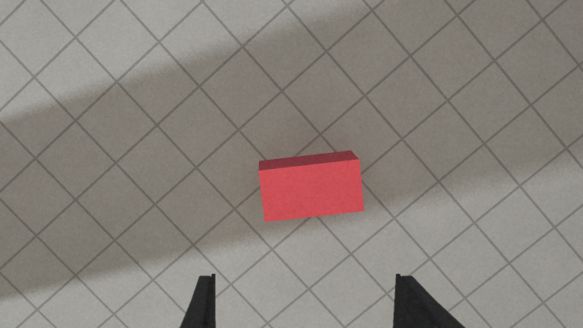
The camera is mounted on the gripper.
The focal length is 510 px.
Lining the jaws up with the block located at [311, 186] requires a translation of 14 mm right and 9 mm up.
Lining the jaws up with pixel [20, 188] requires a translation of 128 mm left and 1 mm up.
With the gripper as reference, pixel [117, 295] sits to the left.
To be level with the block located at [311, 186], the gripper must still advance 95 mm.
